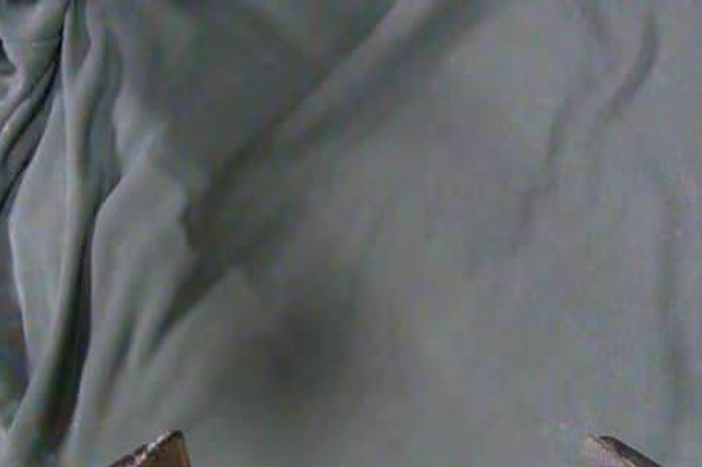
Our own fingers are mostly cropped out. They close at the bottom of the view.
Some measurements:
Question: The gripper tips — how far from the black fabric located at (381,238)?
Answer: 6.6 in

